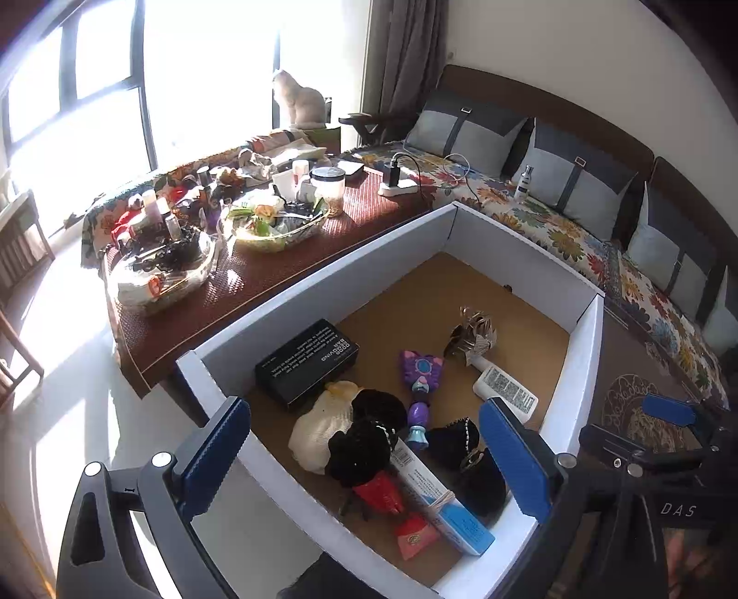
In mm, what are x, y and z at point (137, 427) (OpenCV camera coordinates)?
(-896, 430, 816)

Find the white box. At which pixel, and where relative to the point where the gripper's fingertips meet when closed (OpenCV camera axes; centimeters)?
(572,367), offset (28.3, 2.9, 16.9)

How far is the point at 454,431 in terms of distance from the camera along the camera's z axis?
261 mm

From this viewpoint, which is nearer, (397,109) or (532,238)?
(532,238)

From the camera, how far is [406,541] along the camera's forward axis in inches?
7.78

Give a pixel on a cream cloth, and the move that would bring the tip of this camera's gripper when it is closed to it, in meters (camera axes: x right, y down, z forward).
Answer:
(318, 429), offset (-0.038, 0.064, 0.111)

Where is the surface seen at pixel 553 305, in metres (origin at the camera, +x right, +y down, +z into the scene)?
(0.331, -0.025, 0.407)

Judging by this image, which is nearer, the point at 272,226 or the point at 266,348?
the point at 266,348

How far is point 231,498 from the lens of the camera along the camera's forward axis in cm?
79.8

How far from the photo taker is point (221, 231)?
581 millimetres

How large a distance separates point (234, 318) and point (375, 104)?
154.1 cm

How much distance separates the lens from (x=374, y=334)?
0.370 metres

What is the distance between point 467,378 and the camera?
33.6 cm

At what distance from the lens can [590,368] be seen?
0.236m

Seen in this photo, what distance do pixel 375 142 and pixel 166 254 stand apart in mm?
1276

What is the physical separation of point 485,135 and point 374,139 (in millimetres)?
579

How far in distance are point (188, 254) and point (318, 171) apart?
15.00 inches

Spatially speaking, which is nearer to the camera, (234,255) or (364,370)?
(364,370)

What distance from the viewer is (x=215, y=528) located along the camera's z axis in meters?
0.706
